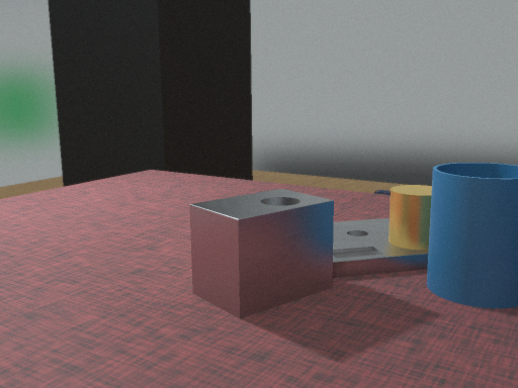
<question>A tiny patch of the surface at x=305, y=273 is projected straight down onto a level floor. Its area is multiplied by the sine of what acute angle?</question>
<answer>0°</answer>
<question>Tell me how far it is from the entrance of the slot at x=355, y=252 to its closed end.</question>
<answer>0.4 cm</answer>
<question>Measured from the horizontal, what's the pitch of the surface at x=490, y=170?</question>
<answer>90°</answer>
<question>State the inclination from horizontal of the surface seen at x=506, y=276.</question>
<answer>90°</answer>
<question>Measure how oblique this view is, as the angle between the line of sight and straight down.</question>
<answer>78°</answer>
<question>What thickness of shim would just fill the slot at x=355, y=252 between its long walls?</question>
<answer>2.6 cm</answer>
